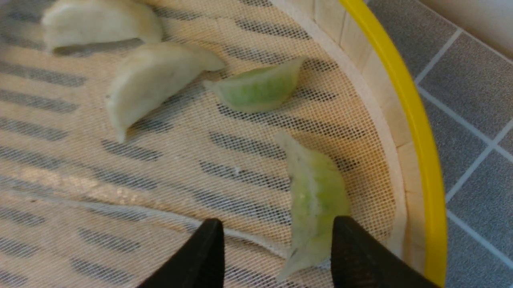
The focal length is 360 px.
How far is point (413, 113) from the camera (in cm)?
12.8
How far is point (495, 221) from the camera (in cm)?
17.4
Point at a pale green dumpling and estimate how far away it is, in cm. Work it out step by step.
Pixel: (255, 91)
Edge pixels: (254, 69), (265, 111)
Apparent size = √((265 - 254)² + (111 - 69)²) = 43 px
Real size ≈ 1.9 cm
Distance from the camera = focal length × real size / apparent size = 360 × 1.9 / 43 = 15.9 cm
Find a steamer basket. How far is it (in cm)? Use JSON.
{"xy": [107, 201], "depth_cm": 17.3}
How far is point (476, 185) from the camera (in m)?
0.18
